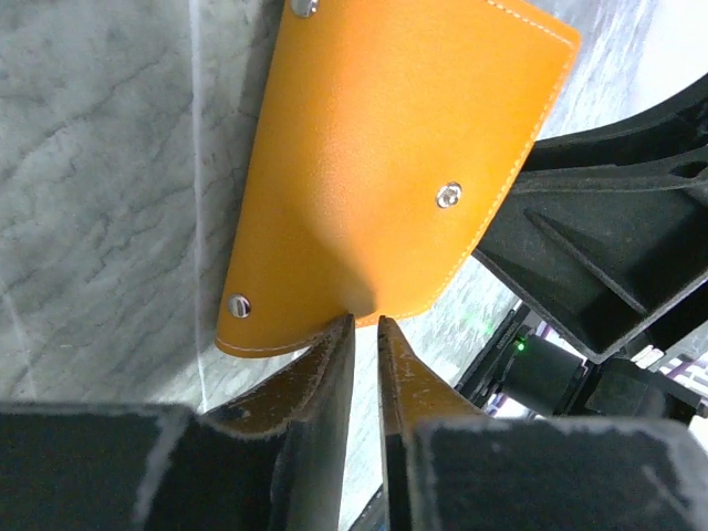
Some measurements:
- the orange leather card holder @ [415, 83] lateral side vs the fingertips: right
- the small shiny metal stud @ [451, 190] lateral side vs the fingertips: right
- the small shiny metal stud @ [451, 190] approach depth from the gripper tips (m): 0.020
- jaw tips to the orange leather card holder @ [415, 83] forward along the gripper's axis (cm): 2.3
